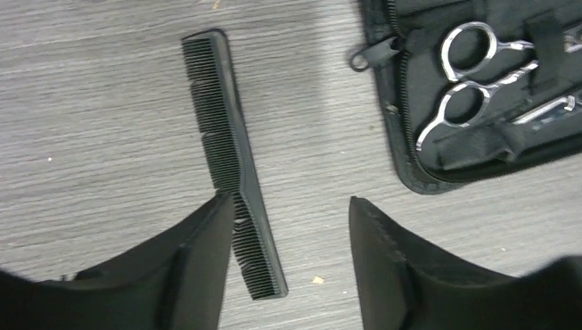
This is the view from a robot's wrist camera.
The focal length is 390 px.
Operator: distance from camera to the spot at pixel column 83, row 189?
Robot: 0.202 m.
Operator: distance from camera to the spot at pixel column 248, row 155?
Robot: 0.204 m.
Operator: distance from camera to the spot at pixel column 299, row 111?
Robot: 0.198 m.
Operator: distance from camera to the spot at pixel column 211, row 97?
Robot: 0.187 m.
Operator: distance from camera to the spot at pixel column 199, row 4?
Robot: 0.167 m.
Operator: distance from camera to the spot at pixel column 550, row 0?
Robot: 0.181 m.
